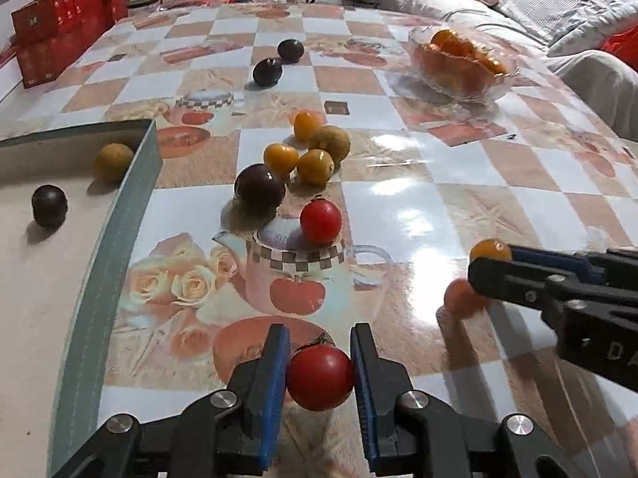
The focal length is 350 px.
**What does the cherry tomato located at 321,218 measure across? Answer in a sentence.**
Width-wise, the cherry tomato located at 321,218 comes in at 2.3 cm.

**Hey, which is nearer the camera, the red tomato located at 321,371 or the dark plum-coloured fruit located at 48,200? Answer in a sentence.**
Between the dark plum-coloured fruit located at 48,200 and the red tomato located at 321,371, the nearer to the camera turns out to be the red tomato.

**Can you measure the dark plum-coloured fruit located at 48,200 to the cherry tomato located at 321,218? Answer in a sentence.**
The cherry tomato located at 321,218 lies at a distance from the dark plum-coloured fruit located at 48,200 of about 16.1 cm.

